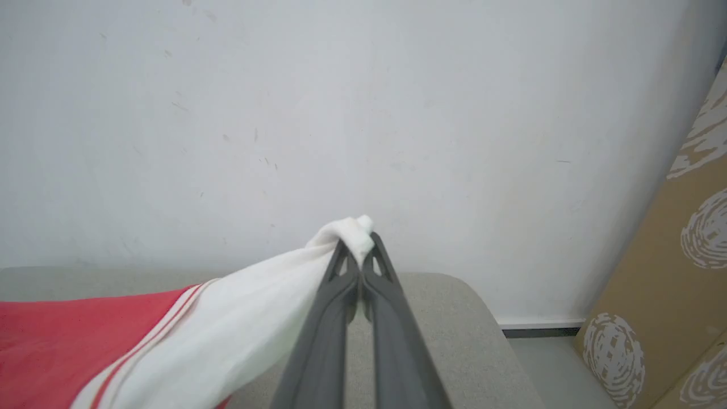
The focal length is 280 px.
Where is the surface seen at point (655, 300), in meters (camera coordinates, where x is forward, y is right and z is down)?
(0.593, 0.646, 0.164)

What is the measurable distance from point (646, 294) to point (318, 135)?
819mm

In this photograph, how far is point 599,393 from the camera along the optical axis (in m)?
0.714

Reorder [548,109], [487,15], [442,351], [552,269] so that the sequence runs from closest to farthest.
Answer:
[442,351]
[487,15]
[548,109]
[552,269]

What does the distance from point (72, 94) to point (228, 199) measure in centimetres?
36.2

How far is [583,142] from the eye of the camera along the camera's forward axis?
0.597 meters

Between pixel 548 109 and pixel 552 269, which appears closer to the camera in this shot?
pixel 548 109

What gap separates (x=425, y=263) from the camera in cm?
74.0

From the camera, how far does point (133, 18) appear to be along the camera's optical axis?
478 millimetres

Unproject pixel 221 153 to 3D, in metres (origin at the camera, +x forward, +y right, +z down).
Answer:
(0.597, -0.307, -0.157)

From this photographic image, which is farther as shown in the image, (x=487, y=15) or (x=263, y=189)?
(x=263, y=189)

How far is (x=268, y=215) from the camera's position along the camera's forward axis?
66.7cm

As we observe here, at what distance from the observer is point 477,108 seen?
561mm

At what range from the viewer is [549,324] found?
0.840 metres

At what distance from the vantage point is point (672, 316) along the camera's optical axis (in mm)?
553

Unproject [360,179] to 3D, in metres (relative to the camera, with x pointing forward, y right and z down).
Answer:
(0.629, -0.008, -0.107)

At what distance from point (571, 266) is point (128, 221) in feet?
3.785

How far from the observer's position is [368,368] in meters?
0.386

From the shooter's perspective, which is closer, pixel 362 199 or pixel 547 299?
pixel 362 199

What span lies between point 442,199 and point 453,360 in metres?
0.361

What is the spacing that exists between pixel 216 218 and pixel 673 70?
3.407ft

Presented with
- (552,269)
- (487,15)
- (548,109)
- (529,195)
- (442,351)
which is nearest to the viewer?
(442,351)

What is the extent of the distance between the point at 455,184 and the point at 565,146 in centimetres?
24.8
